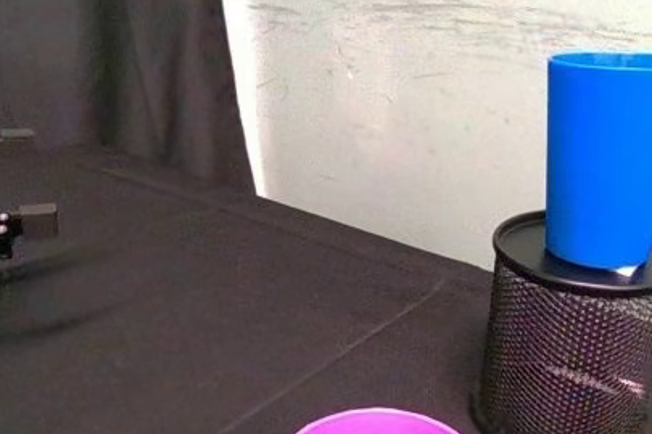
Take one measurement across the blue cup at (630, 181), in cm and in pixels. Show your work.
Actual size: about 9.1 cm
Opposite edges: (629, 266), (633, 54)
Apparent size = sqrt((633 - 629)^2 + (266 - 54)^2) = 212 px
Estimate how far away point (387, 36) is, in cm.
80.0
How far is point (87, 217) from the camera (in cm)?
59.3
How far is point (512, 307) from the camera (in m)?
0.280
